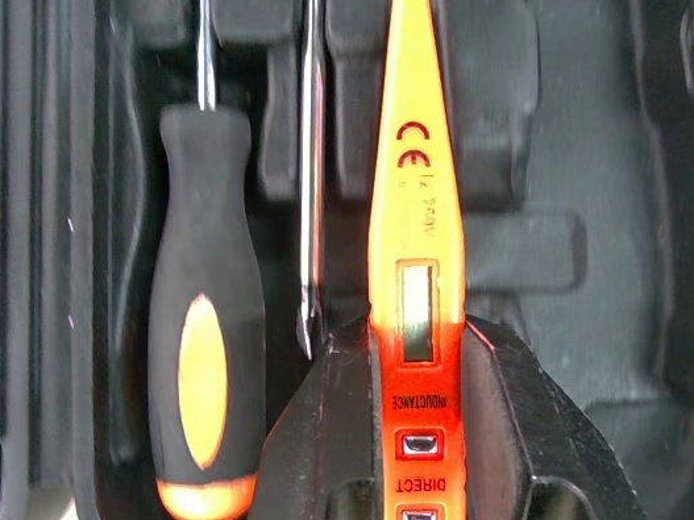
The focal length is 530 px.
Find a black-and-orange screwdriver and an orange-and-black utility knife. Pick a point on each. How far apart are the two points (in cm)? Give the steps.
Black-and-orange screwdriver: at (208, 311), depth ~ 9.4 cm
Orange-and-black utility knife: at (416, 240), depth ~ 9.1 cm
Difference across the image ~ 3.9 cm
Depth difference = 9.4 - 9.1 = 0.3 cm
Total distance = sqrt(difference across the image**2 + depth difference**2) = sqrt(3.9**2 + 0.3**2) = 3.9 cm
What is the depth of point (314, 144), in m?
0.10
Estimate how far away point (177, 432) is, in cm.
9.4
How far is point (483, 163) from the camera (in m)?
0.10
